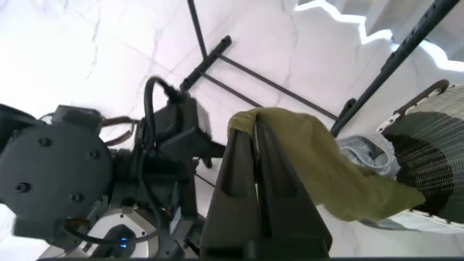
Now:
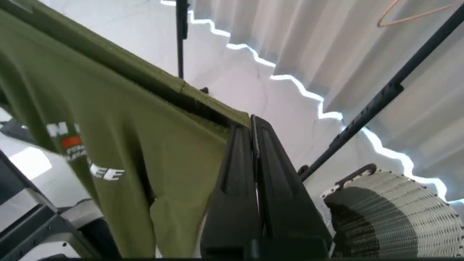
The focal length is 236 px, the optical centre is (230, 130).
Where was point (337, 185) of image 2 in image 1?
[396, 114]
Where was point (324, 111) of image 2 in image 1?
[368, 33]
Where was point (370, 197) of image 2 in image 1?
[437, 121]
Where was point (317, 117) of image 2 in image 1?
[360, 43]
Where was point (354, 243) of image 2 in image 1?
[420, 173]
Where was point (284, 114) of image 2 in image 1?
[320, 46]
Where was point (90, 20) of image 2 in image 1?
out of view
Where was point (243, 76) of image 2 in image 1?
[266, 14]
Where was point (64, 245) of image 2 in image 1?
[121, 216]
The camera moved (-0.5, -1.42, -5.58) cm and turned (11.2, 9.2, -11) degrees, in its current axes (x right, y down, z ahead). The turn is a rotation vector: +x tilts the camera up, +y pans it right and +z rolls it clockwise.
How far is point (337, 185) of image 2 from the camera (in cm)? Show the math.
Match in image 1: (396, 114)
Lens distortion: small
With the camera's turn undone = (396, 114) rotated by (-11.2, -9.2, 11) degrees = (343, 186)
Shift in x = 343 − 337 = 6 px, too small to triangulate
Estimated depth ≈ 66.8 cm
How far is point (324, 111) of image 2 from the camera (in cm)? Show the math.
Match in image 1: (368, 33)
Lens distortion: small
With the camera's turn undone = (368, 33) rotated by (-11.2, -9.2, 11) degrees = (326, 109)
Shift in x = 326 − 324 = 2 px, too small to triangulate
Estimated depth ≈ 144.8 cm
